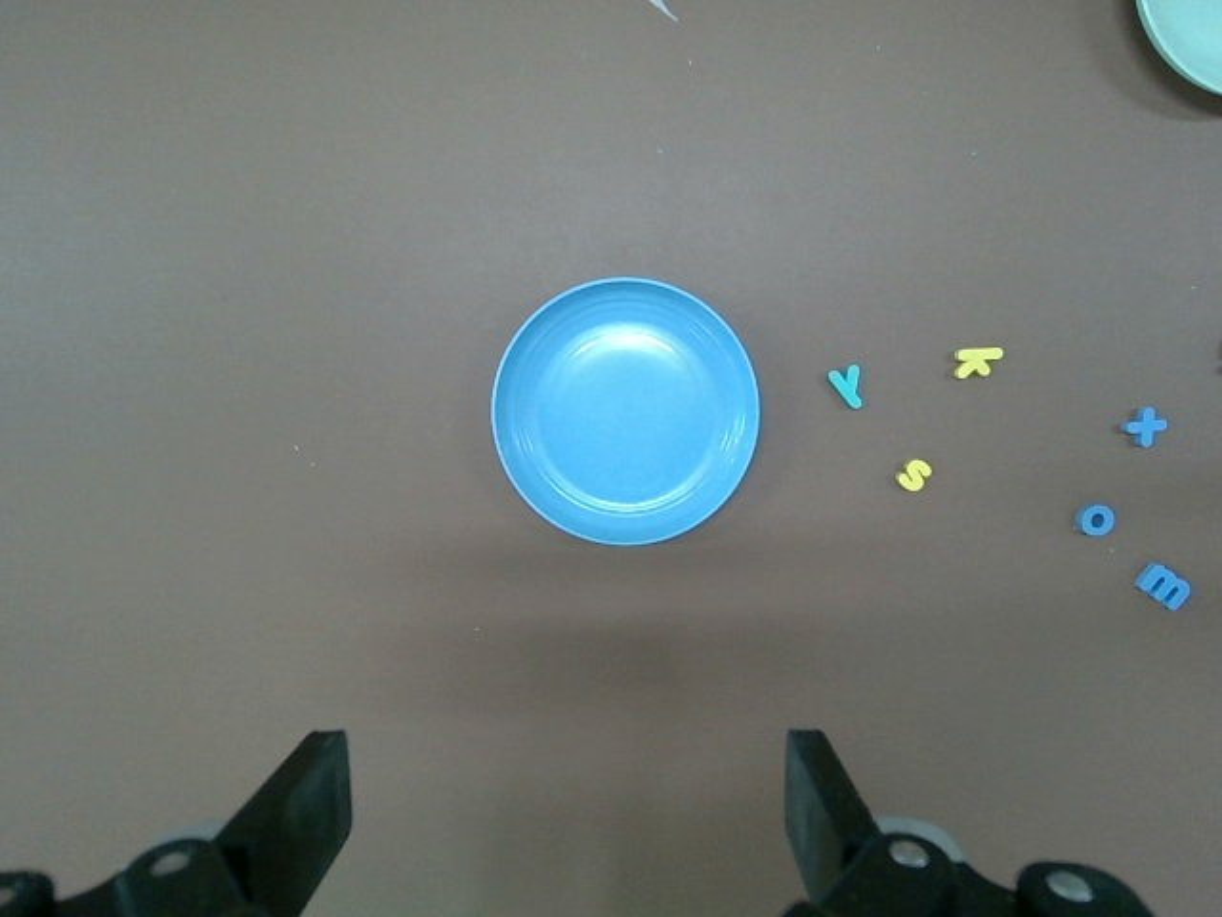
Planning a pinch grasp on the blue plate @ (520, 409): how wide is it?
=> 19.8 cm.
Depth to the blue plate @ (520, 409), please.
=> 55.7 cm.
